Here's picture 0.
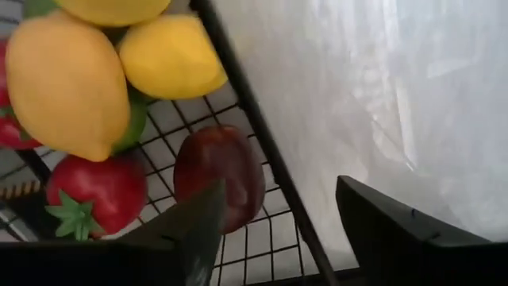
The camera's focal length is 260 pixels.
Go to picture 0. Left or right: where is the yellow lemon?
left
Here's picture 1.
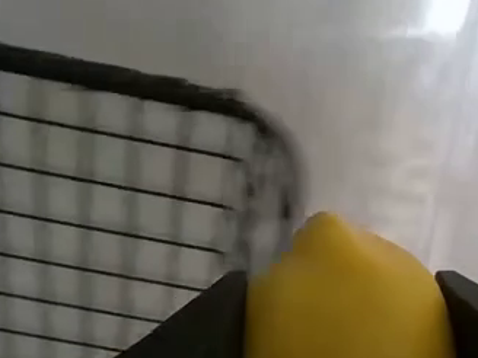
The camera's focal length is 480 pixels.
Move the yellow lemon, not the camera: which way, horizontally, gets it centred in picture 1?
left
